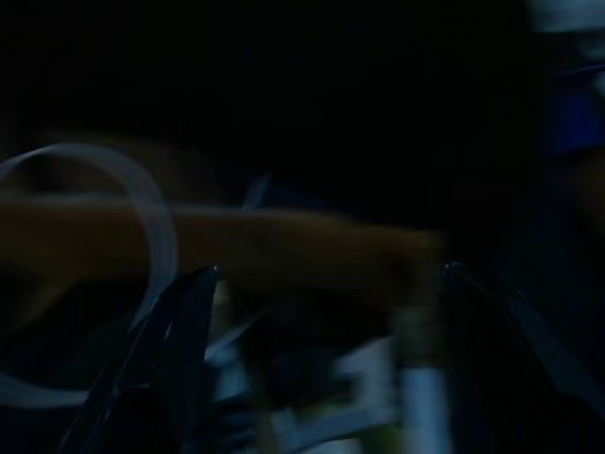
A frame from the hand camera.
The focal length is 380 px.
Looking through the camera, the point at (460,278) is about 3.6 inches away.
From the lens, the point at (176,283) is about 3.5 inches away.
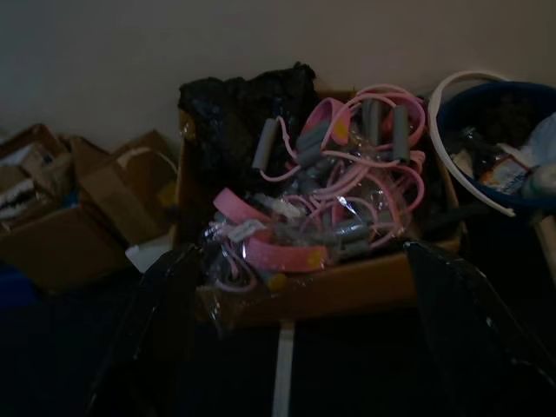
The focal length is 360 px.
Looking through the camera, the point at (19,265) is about 35.6 inches away.
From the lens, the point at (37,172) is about 31.9 inches away.
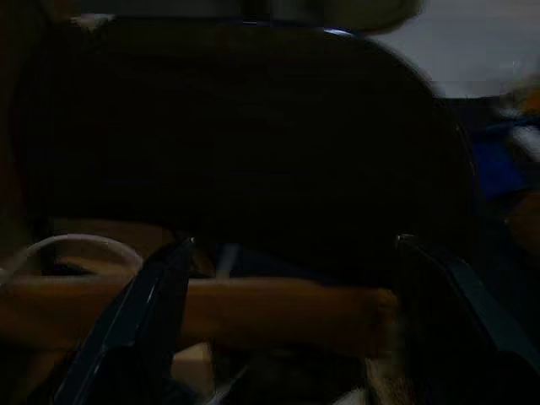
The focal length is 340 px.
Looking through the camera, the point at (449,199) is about 9.3 inches away.
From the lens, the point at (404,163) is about 9.2 inches away.
